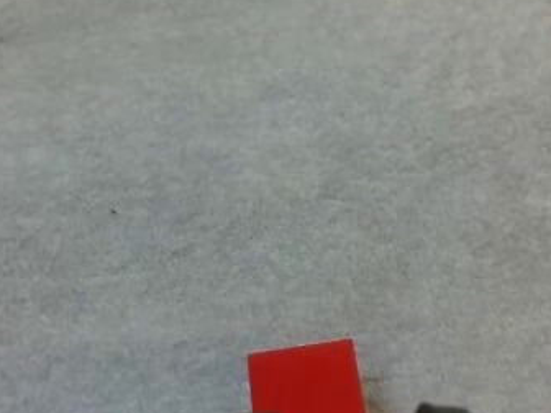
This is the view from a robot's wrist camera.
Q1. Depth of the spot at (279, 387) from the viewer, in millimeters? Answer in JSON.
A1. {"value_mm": 351}

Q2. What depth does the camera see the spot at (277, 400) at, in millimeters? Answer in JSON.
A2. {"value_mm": 348}

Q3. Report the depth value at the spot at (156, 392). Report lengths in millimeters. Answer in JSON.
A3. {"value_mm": 401}

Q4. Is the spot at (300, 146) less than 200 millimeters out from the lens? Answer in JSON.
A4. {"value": false}

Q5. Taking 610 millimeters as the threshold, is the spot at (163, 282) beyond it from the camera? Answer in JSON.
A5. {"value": false}

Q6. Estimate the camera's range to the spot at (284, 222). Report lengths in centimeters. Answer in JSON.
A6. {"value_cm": 45.2}

